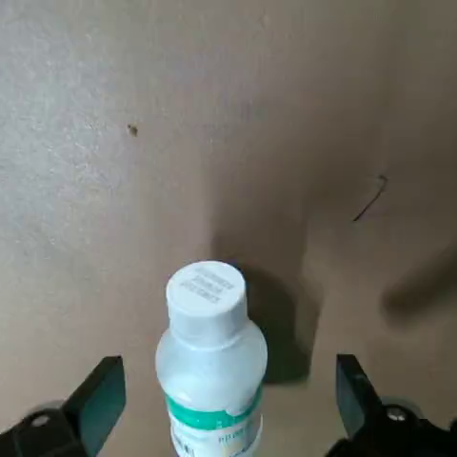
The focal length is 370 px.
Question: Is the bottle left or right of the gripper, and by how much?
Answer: It comes to 7 mm left.

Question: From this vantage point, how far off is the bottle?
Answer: 135 mm from the camera.

